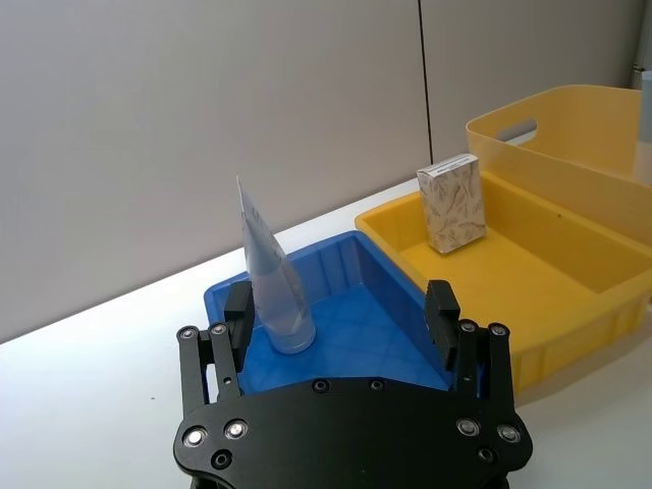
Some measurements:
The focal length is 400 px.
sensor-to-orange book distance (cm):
Not in the image.
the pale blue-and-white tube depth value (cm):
35
